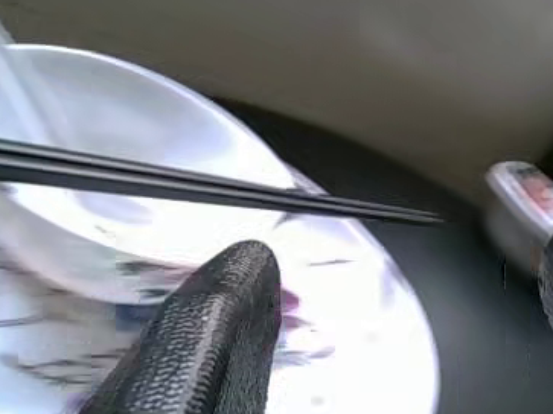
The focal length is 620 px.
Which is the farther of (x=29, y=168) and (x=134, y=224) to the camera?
(x=134, y=224)

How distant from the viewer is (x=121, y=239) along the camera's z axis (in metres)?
0.200

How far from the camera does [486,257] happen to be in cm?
49.3

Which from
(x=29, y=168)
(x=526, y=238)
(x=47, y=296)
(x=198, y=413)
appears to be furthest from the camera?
(x=526, y=238)

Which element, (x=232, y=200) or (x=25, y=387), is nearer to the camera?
(x=25, y=387)

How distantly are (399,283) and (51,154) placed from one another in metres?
0.174

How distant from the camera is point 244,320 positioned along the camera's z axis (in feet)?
0.250

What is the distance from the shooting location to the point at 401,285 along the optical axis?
300 millimetres

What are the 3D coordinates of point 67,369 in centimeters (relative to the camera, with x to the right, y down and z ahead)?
(-6.7, 5.3, 20.9)

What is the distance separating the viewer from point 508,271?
493 millimetres

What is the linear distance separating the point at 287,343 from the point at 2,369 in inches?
4.50

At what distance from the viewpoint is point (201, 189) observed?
229 millimetres

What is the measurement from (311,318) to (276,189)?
71mm

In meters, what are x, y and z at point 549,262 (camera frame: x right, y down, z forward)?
(0.045, 0.009, 0.097)

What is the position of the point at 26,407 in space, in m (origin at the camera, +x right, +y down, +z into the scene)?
(-0.072, 0.058, 0.189)

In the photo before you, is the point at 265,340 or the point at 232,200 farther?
the point at 232,200

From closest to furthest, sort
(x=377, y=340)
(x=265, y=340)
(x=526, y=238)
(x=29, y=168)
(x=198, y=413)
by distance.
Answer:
(x=198, y=413) → (x=265, y=340) → (x=29, y=168) → (x=377, y=340) → (x=526, y=238)

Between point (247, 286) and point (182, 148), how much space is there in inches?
8.71

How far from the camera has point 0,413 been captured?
0.595ft

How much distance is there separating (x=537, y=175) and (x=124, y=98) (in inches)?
16.74

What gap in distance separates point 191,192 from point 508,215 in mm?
338

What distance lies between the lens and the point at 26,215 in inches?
7.85

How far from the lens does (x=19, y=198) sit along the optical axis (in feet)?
0.646
